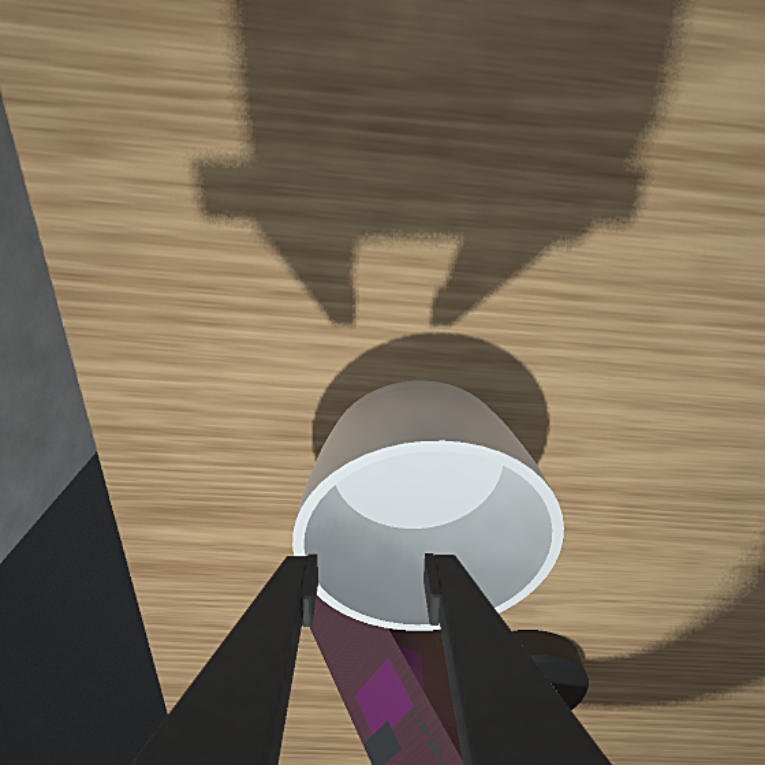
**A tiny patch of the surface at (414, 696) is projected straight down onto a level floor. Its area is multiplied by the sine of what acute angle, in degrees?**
35

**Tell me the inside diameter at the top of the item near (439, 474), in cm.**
10.0

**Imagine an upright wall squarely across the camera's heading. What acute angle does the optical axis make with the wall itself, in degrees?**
29

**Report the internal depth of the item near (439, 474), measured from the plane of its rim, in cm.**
5.1

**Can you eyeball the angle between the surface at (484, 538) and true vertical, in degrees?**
10

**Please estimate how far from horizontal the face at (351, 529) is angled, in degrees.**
79

